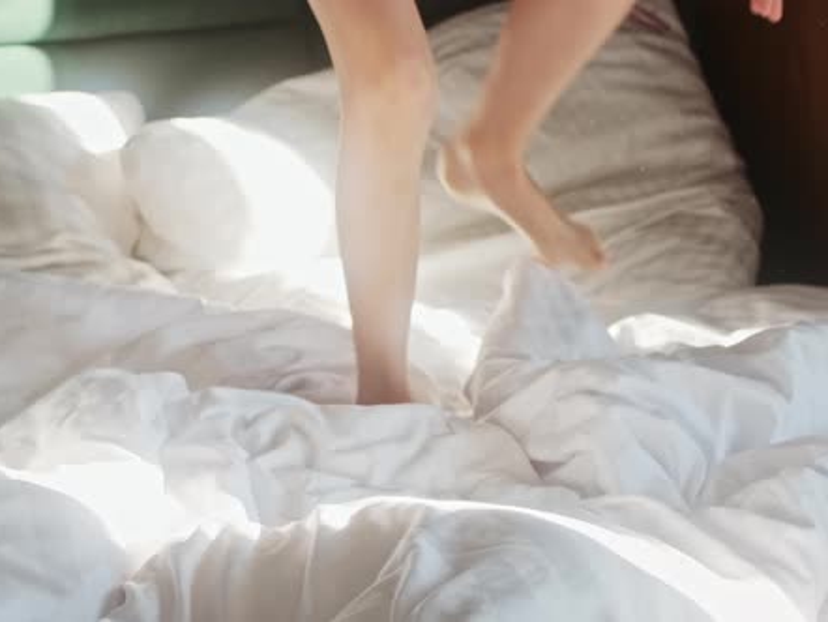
At what distance from the camera does the white pillow seen at (240, 182) appear (meters)? approximately 2.87 meters
